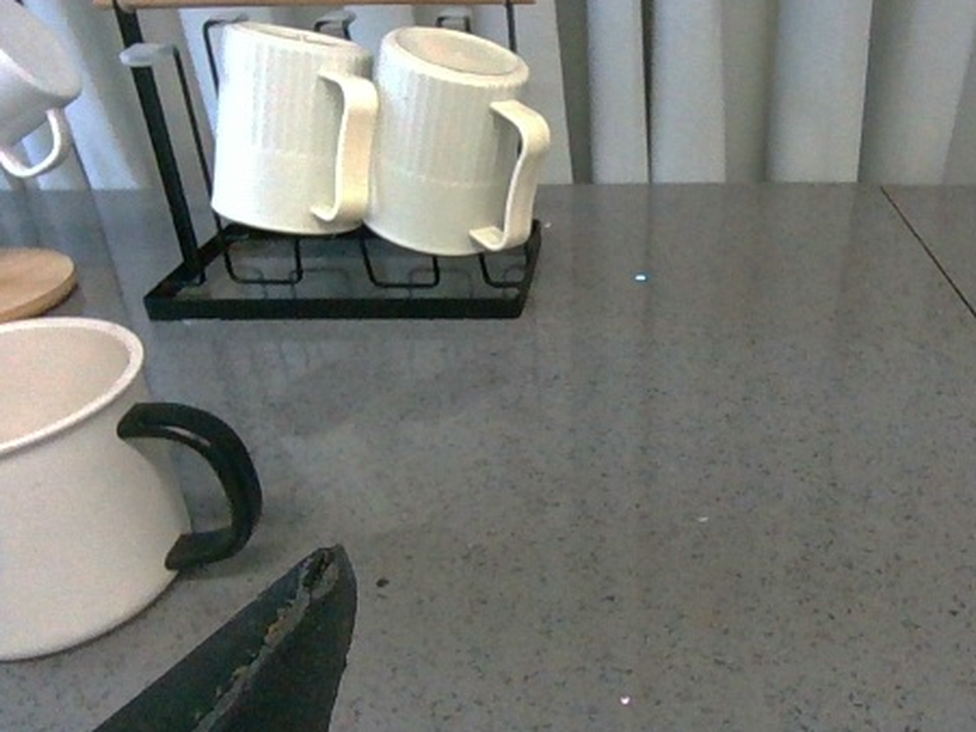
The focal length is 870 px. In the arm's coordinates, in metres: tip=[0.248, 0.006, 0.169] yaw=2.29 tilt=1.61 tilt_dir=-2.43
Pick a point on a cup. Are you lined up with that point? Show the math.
Cup: pixel (50, 512)
Where the gripper would land if it went straight down: below the picture
Error right in the picture ≈ -0.183 m
Error up in the picture ≈ 0.135 m
Picture right, in the arm's axes = (cos(yaw), sin(yaw)) = (cos(2.29), sin(2.29)) = (-0.659, 0.752)
Picture up, in the arm's axes = (-sin(yaw), cos(yaw)) = (-0.752, -0.659)
Move = error right * picture right + error up * picture up = -0.183 * (-0.659, 0.752) + 0.135 * (-0.752, -0.659) = (0.019, -0.227) m
New position = tip + move = (0.248, 0.006) + (0.019, -0.227) = (0.267, -0.221) m
Length of the move = sqrt(0.019^2 + (-0.227)^2) = 0.228 m
Lined up (within 0.02 m)? 0.228 >= 0.02, so no
